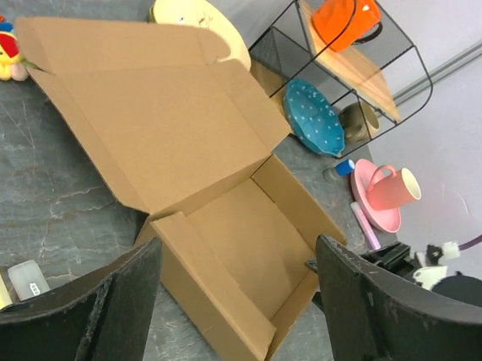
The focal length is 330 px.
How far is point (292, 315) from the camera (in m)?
0.430
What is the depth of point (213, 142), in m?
0.457
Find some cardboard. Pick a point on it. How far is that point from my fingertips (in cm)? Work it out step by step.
Where the fingertips would meet: pixel (238, 245), depth ≈ 14.9 cm
Cardboard: pixel (180, 130), depth ≈ 42.7 cm
Forward = object depth - fingertip depth = 42.7 - 14.9 = 27.8 cm
Right of the fingertips ≈ -7.8 cm
Down from the fingertips ≈ -11.3 cm
Total distance = sqrt(forward^2 + right^2 + down^2) = sqrt(27.8^2 + (-7.8)^2 + (-11.3)^2) = 31.0 cm
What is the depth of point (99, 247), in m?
0.353
